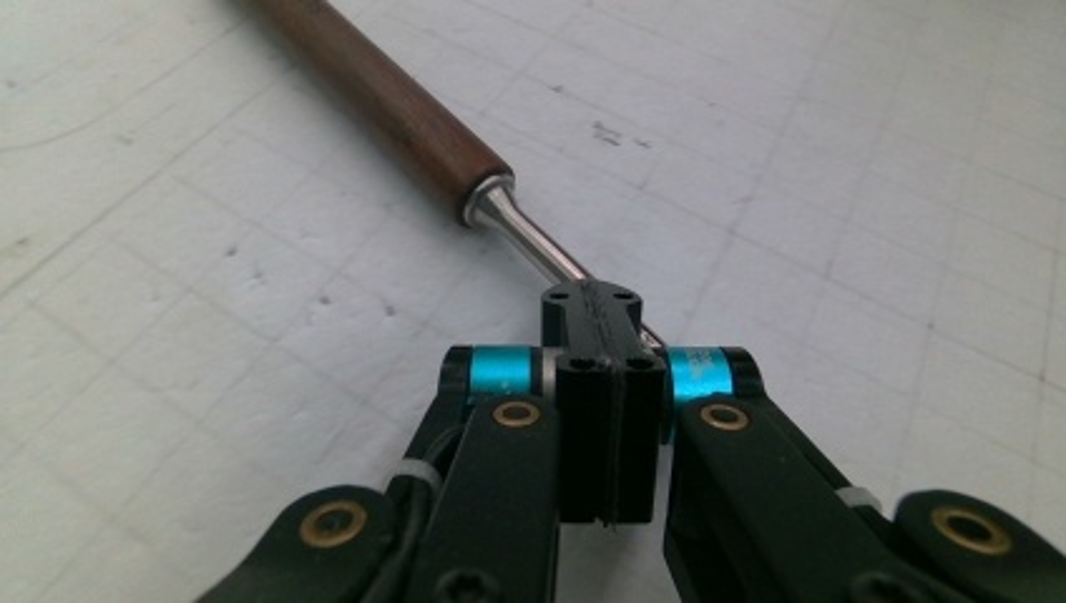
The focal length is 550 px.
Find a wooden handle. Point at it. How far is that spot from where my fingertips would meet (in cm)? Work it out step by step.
Where the fingertips would meet: pixel (579, 337), depth ≈ 11.4 cm
Wooden handle: pixel (433, 144), depth ≈ 12.1 cm
Ahead = object depth - fingertip depth = 12.1 - 11.4 = 0.7 cm
Right of the fingertips ≈ -3.2 cm
Down from the fingertips ≈ -4.2 cm
Total distance = √(ahead² + right² + down²) = √(0.7² + (-3.2)² + (-4.2)²) = 5.3 cm
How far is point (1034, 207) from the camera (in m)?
0.14
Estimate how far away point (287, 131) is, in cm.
13.8
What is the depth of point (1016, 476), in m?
0.10
